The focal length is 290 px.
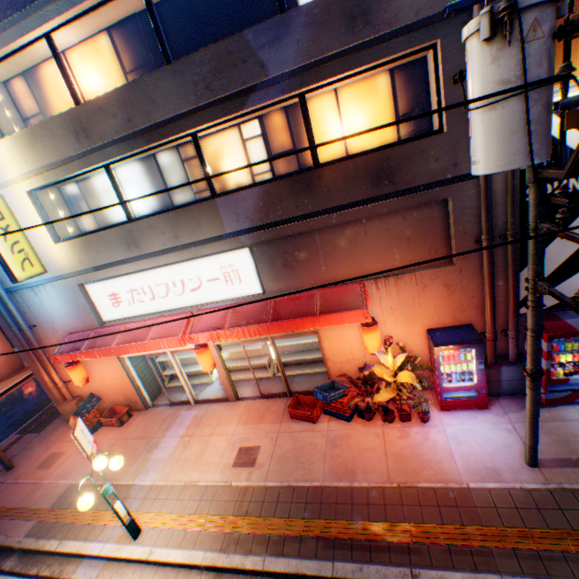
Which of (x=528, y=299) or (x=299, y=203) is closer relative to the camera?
(x=528, y=299)

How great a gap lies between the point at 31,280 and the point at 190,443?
767cm

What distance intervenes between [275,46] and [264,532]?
33.8ft

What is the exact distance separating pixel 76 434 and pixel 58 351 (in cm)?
304

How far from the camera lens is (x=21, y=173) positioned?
8511 mm

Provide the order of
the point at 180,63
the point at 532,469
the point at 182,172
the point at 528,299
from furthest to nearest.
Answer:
the point at 182,172
the point at 180,63
the point at 532,469
the point at 528,299

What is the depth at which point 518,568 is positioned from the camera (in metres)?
4.75

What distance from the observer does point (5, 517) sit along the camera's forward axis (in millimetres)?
8504

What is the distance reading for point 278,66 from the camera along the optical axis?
20.7ft

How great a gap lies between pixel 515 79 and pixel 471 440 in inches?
284

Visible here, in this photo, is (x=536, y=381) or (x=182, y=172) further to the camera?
(x=182, y=172)

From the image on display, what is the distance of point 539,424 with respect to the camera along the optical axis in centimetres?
685

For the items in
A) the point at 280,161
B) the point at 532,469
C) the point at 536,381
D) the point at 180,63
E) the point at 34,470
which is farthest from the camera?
the point at 34,470

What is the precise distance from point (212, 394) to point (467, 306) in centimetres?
915

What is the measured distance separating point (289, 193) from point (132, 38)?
5685 mm

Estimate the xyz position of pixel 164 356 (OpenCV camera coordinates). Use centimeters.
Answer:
(-524, 281, 1243)

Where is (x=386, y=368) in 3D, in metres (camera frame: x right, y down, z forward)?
(2.62, 2.15, 7.91)

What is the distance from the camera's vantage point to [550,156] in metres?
5.84

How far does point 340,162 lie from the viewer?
6959 mm

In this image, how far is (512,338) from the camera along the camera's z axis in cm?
722

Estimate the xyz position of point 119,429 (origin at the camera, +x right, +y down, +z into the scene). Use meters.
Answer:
(-6.28, 5.17, 10.87)

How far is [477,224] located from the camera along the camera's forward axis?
6.74 meters

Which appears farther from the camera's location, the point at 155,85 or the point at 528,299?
the point at 155,85
